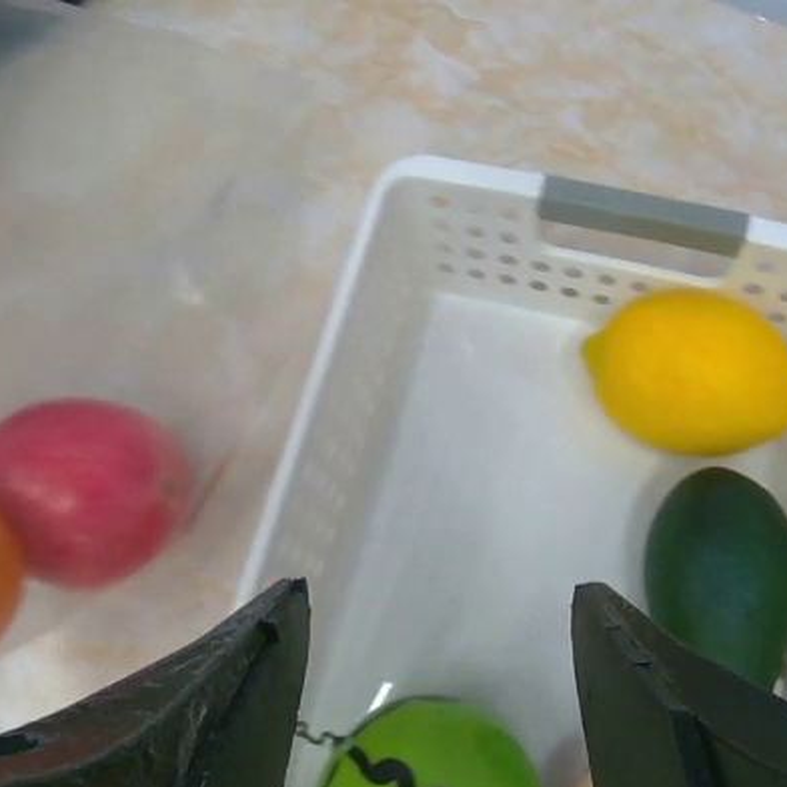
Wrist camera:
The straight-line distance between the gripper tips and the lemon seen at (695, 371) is 0.190 m.
